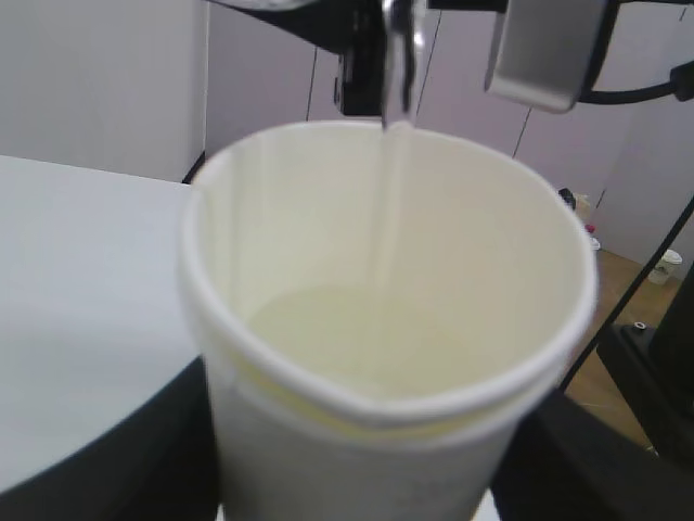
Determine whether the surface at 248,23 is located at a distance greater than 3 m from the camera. No.
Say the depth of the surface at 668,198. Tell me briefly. The depth of the surface at 668,198 is 2.22 m.
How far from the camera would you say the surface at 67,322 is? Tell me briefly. The surface at 67,322 appears at a camera distance of 0.31 m.
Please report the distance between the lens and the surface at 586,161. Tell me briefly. In this image, the depth of the surface at 586,161 is roughly 2.17 m.
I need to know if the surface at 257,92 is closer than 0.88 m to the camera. No.
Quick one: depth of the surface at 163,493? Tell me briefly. The estimated depth of the surface at 163,493 from the camera is 0.08 m.
